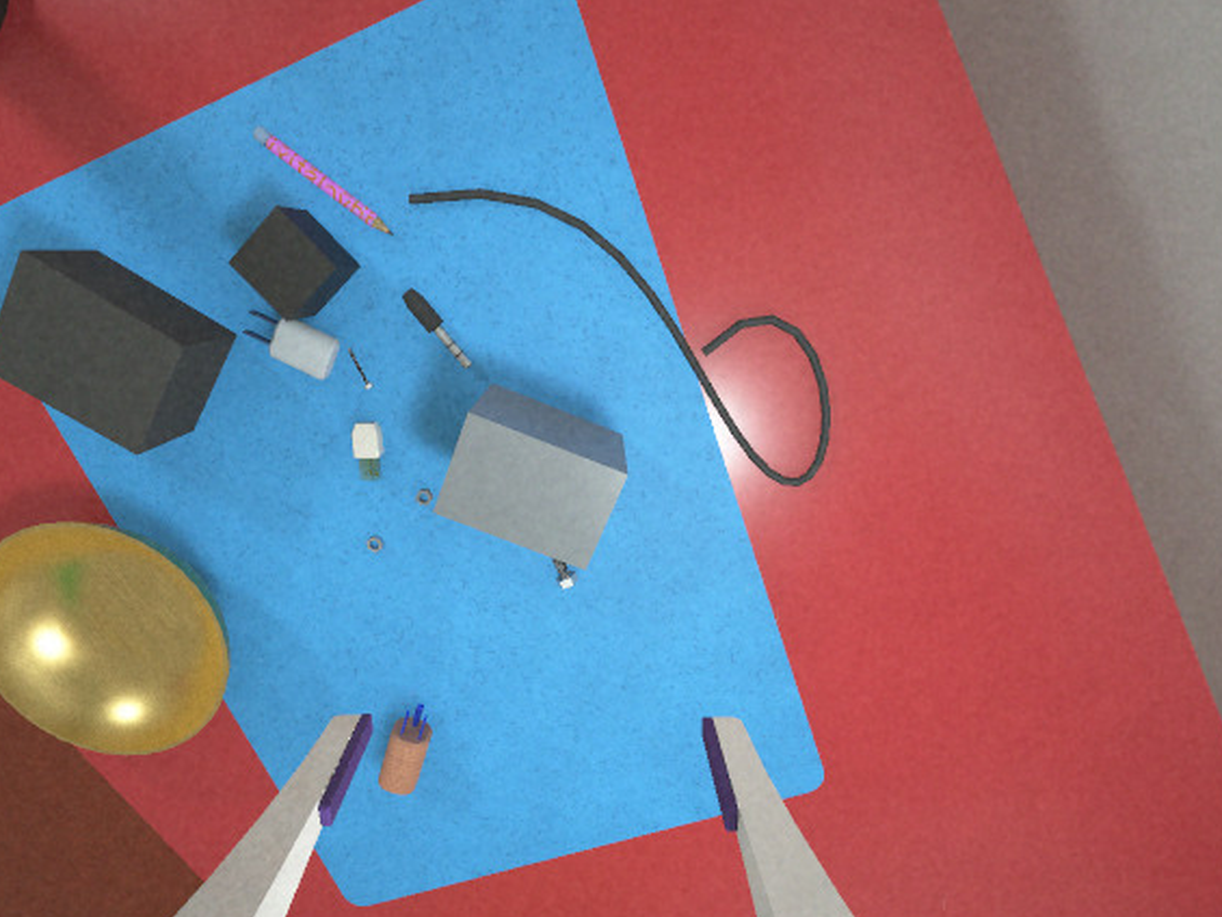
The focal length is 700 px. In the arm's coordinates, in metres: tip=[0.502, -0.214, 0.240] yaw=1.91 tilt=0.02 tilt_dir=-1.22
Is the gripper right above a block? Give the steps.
Block: at (535, 476)
Spot straight below the gripper: (576, 413)
Gap right in the picture ≈ -0.019 m
Gap up in the picture ≈ -0.015 m
Picture right, in the arm's axes = (cos(yaw), sin(yaw)) = (cos(1.91), sin(1.91)) = (-0.333, 0.943)
Picture up, in the arm's axes = (-sin(yaw), cos(yaw)) = (-0.943, -0.333)
Move = gap right × picture right + gap up × picture up = -0.019 × (-0.333, 0.943) + (-0.015) × (-0.943, -0.333) = (0.020, -0.013) m
Goal = tip + move = (0.502, -0.214) + (0.020, -0.013) = (0.522, -0.227) m
Length of the move = √(0.020² + (-0.013)²) = 0.024 m
Lined up (within 0.02 m)? 0.024 ≥ 0.02, so no
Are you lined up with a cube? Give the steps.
Cube: at (293, 262)
Spot straight below the gripper: (576, 413)
Gap right in the picture ≈ -0.149 m
Gap up in the picture ≈ 0.091 m
Picture right, in the arm's axes = (cos(yaw), sin(yaw)) = (cos(1.91), sin(1.91)) = (-0.333, 0.943)
Picture up, in the arm's axes = (-sin(yaw), cos(yaw)) = (-0.943, -0.333)
Move = gap right × picture right + gap up × picture up = -0.149 × (-0.333, 0.943) + 0.091 × (-0.943, -0.333) = (-0.036, -0.171) m
Goal = tip + move = (0.502, -0.214) + (-0.036, -0.171) = (0.466, -0.385) m
Length of the move = √((-0.036)² + (-0.171)²) = 0.175 m
Lined up (within 0.02 m)? 0.175 ≥ 0.02, so no
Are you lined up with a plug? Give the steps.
Plug: at (433, 323)
Spot straight below the gripper: (576, 413)
Gap right in the picture ≈ -0.083 m
Gap up in the picture ≈ 0.057 m
Picture right, in the arm's axes = (cos(yaw), sin(yaw)) = (cos(1.91), sin(1.91)) = (-0.333, 0.943)
Picture up, in the arm's axes = (-sin(yaw), cos(yaw)) = (-0.943, -0.333)
Move = gap right × picture right + gap up × picture up = -0.083 × (-0.333, 0.943) + 0.057 × (-0.943, -0.333) = (-0.026, -0.097) m
Goal = tip + move = (0.502, -0.214) + (-0.026, -0.097) = (0.476, -0.311) m
Length of the move = √((-0.026)² + (-0.097)²) = 0.100 m
Lined up (within 0.02 m)? 0.100 ≥ 0.02, so no
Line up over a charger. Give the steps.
Charger: at (299, 347)
Spot straight below the gripper: (576, 413)
Gap right in the picture ≈ -0.164 m
Gap up in the picture ≈ 0.044 m
Picture right, in the arm's axes = (cos(yaw), sin(yaw)) = (cos(1.91), sin(1.91)) = (-0.333, 0.943)
Picture up, in the arm's axes = (-sin(yaw), cos(yaw)) = (-0.943, -0.333)
Move = gap right × picture right + gap up × picture up = -0.164 × (-0.333, 0.943) + 0.044 × (-0.943, -0.333) = (0.013, -0.169) m
Goal = tip + move = (0.502, -0.214) + (0.013, -0.169) = (0.515, -0.383) m
Length of the move = √(0.013² + (-0.169)²) = 0.169 m
Lined up already (within 0.02 m)? 0.169 ≥ 0.02, so no
